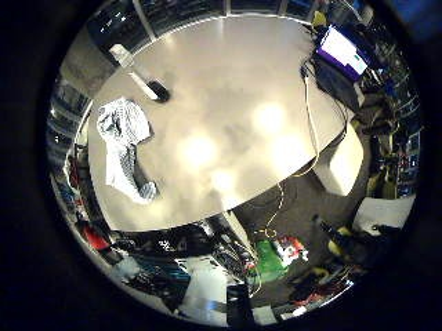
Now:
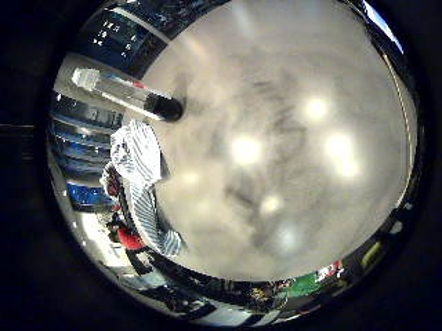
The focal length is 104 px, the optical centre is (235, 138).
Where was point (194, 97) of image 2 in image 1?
[178, 91]
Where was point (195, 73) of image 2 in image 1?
[180, 76]
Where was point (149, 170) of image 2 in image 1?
[134, 135]
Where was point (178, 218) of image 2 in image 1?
[156, 167]
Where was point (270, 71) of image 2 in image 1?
[220, 86]
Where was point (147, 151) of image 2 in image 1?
[134, 121]
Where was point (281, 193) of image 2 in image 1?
[218, 137]
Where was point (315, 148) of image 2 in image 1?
[233, 119]
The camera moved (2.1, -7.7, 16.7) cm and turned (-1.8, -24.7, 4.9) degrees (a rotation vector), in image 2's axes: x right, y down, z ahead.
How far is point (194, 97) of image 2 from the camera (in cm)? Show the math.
Match in image 1: (178, 91)
Lens distortion: too large to triangulate
Estimated depth ~ 19.1 cm
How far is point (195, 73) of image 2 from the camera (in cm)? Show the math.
Match in image 1: (180, 76)
Lens distortion: too large to triangulate
Estimated depth ~ 20.6 cm
